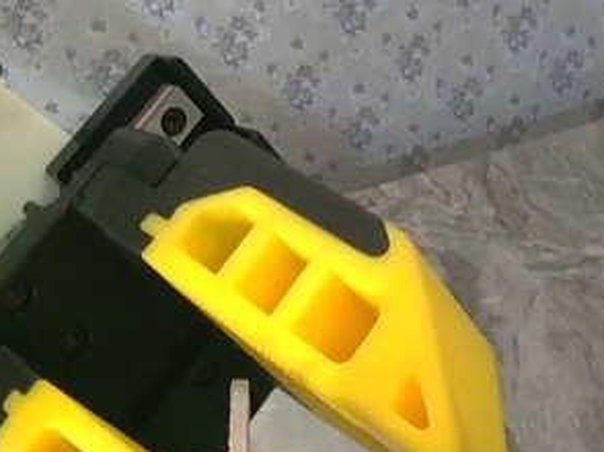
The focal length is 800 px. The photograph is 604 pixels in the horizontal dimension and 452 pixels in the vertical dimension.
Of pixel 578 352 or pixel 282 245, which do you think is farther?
pixel 578 352

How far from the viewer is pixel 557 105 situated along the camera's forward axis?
90.3 centimetres

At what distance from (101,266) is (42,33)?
1.871ft

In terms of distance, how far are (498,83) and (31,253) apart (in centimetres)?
77.8

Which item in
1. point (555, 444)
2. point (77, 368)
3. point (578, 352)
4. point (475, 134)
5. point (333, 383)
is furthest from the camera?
point (475, 134)

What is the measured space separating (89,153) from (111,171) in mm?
17

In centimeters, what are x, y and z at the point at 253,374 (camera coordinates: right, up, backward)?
(-1.1, -3.1, -17.1)

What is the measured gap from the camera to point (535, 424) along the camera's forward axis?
578 mm

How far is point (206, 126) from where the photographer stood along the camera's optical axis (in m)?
0.165

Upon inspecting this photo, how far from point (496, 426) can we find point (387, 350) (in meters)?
0.017

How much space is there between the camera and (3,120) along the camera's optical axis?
0.145 metres

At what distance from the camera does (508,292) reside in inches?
26.65

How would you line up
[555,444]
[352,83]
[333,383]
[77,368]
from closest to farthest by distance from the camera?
[333,383], [77,368], [555,444], [352,83]

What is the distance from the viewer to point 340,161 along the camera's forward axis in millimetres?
848

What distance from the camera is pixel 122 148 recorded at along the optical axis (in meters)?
0.147

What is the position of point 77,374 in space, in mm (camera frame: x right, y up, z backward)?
(-42, -28, -148)

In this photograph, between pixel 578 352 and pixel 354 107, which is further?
pixel 354 107

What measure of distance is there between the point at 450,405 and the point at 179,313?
0.071m

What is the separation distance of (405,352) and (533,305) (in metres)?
0.581

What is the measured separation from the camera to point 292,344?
0.369 ft

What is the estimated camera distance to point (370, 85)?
803 mm

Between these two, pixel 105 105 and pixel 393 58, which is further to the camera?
pixel 393 58

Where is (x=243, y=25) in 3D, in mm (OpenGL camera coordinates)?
(-53, 181, -718)
